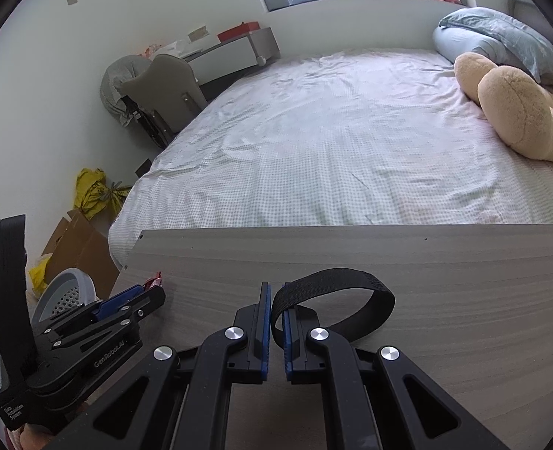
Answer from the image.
Give me the difference in range between the surface at (133, 151) and the surface at (351, 135), the first being farther.
About 0.943 m further away.
Where along the depth axis is the surface at (101, 215), counting from the camera?
That's 1.112 m.
How far back from the lens is the surface at (333, 255)?
Somewhere near 0.169 m.
What's the distance from my viewpoint to the surface at (437, 97)?
That's 0.458 m.
How far back from the lens is the surface at (304, 371)?
0.063 m.
